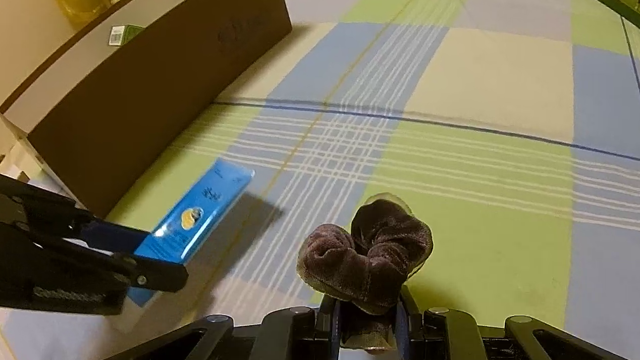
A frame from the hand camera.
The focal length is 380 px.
Q1. Please identify which of the dark brown box seen at column 97, row 110 and the brown scrunchie seen at column 363, row 267 is nearest the camera.
A1. the brown scrunchie

Q2. Tell me how wide the brown scrunchie seen at column 363, row 267 is. In millimeters, please.
A2. 32 millimeters

Q3. What distance is there between the brown scrunchie seen at column 363, row 267 and the dark brown box seen at column 97, row 110? In millimeters, please.
A3. 286 millimeters

